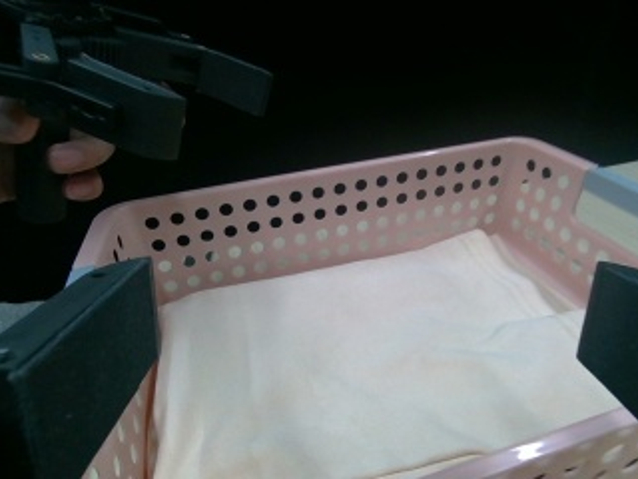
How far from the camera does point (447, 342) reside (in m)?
0.25

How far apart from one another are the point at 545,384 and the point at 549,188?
0.474 feet

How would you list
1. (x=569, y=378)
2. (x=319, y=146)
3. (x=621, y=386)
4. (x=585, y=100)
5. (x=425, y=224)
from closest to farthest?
(x=621, y=386) < (x=569, y=378) < (x=425, y=224) < (x=319, y=146) < (x=585, y=100)

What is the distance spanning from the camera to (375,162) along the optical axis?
291 millimetres

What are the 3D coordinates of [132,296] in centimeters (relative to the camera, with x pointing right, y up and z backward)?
(-3.1, -0.9, -7.1)

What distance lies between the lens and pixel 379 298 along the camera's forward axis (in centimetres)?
29.1

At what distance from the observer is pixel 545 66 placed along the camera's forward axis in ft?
3.52

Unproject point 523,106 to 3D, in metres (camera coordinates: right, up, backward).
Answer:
(0.529, 0.343, -1.110)

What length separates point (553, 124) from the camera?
1.16 meters

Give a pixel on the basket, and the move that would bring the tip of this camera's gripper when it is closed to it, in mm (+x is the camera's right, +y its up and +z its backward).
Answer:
[319, 216], offset (-9, 23, -200)

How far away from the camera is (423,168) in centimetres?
30.2

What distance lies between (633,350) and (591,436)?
6.2 cm

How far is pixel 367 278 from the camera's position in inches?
12.15

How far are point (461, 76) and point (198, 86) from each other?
92.9 cm

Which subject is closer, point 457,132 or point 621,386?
point 621,386

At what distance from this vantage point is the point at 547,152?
0.29m

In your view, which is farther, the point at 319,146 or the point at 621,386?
the point at 319,146

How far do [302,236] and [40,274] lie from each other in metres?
1.24
